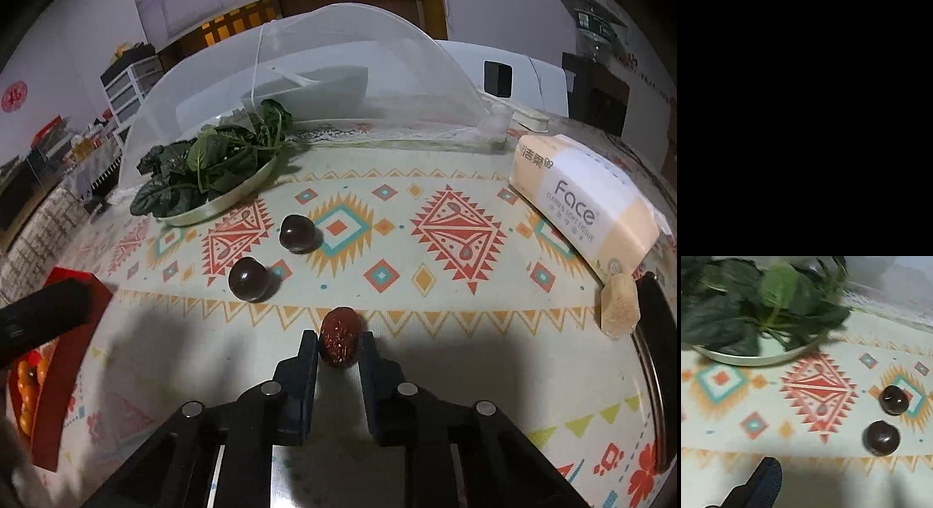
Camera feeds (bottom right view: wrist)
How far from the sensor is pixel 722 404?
204 mm

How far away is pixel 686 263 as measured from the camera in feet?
0.74

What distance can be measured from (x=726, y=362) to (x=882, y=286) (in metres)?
0.23

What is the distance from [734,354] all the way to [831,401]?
9.8 cm

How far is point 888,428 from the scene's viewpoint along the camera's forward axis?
0.19 meters

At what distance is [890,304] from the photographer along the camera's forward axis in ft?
1.09

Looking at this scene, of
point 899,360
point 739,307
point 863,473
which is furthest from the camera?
point 899,360

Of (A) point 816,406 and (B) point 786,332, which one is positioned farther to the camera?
(B) point 786,332

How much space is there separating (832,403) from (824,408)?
0.01 m

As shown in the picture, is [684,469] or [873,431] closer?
[684,469]

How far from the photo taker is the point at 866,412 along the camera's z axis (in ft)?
0.73

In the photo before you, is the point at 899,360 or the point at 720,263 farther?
the point at 899,360

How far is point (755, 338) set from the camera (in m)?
0.23

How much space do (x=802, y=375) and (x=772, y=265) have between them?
114 mm

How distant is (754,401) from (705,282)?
13.1 cm

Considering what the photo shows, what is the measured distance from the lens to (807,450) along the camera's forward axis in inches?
7.50

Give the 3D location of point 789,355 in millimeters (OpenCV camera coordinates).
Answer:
(-16, -25, 235)

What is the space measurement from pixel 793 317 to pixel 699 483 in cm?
15.9

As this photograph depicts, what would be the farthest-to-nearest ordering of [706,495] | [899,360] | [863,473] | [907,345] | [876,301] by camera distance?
[876,301]
[907,345]
[899,360]
[863,473]
[706,495]

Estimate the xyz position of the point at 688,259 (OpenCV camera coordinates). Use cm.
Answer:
(-13.5, -12.9, 22.5)

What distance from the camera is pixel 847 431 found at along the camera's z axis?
0.21m

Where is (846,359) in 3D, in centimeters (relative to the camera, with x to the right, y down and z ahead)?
(4.2, -2.4, 26.6)

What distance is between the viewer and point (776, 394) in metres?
0.22
